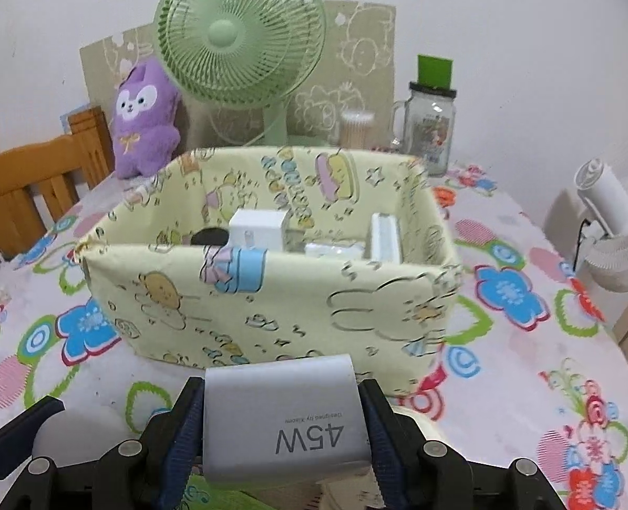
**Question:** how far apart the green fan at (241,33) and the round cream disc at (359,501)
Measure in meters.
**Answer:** It's about 0.412 m.

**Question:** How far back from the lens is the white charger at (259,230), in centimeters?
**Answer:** Close to 25.5 cm.

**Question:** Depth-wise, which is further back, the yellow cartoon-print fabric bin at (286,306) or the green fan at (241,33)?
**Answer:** The green fan is deeper.

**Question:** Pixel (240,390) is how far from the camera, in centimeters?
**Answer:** 10.1 cm from the camera.

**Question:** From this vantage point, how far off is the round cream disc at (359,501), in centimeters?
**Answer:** It's roughly 12.2 cm from the lens.

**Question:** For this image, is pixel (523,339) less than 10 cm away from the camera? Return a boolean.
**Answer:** false

